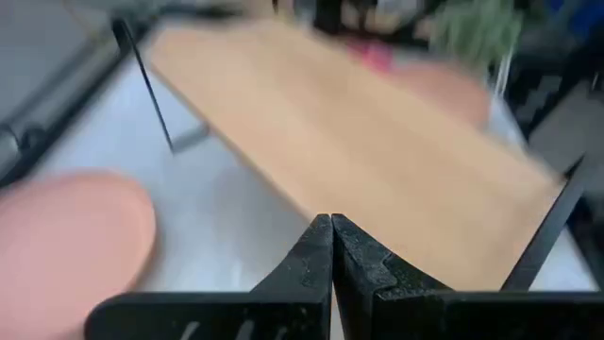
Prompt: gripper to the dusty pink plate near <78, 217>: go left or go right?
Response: Left.

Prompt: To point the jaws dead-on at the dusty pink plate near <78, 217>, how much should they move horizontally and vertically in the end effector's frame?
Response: 27.6cm to the left, 11.5cm down.

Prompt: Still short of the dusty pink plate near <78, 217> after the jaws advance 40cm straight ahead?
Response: No.

